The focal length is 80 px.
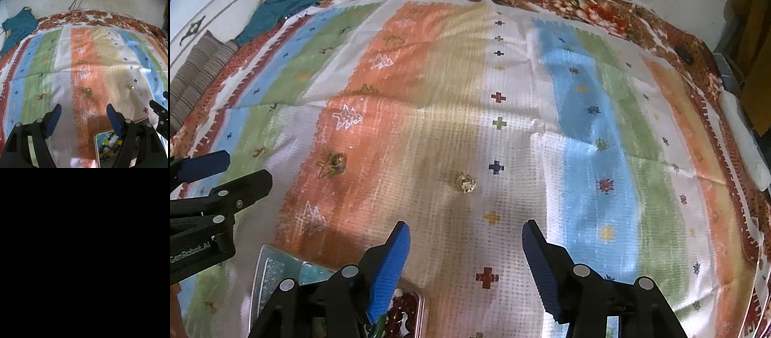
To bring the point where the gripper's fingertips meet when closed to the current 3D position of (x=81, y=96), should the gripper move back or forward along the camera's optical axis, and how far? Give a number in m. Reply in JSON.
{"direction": "forward", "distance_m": 0.095}

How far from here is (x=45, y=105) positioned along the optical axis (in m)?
0.205

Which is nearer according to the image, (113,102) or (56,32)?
(113,102)

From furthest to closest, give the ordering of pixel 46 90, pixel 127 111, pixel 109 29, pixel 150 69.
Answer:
pixel 109 29
pixel 150 69
pixel 46 90
pixel 127 111

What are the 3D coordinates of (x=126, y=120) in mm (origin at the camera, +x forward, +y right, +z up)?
(74, 49, -42)

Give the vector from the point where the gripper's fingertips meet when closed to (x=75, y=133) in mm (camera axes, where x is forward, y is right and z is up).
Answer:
(38, -20, -87)

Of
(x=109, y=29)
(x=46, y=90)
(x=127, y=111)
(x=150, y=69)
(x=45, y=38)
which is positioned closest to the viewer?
(x=127, y=111)

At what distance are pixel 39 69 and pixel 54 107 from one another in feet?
0.535

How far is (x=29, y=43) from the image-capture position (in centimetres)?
38.0

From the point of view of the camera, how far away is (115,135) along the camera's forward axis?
167mm

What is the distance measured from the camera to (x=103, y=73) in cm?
26.4

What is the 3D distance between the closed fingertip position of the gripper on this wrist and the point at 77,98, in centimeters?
9.1

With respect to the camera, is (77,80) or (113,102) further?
(77,80)

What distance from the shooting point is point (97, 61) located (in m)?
0.286

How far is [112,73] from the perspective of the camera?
0.864 feet

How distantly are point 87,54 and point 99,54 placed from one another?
0.047 m

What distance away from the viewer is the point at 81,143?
157 millimetres

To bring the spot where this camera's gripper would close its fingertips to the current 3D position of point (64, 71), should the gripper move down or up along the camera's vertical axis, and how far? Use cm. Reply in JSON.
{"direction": "up", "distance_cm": 7.6}

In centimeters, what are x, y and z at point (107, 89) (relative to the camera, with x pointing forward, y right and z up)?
(23.8, 7.1, -1.8)

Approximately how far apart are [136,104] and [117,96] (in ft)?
0.242

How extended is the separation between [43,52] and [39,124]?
1.137ft

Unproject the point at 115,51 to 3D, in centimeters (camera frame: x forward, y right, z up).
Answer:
(31.9, 14.4, 15.0)

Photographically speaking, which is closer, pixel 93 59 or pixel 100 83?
pixel 100 83

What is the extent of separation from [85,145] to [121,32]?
64.3 centimetres

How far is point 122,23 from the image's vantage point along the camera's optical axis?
51.8 centimetres

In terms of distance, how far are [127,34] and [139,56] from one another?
261mm

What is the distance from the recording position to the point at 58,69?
0.262m
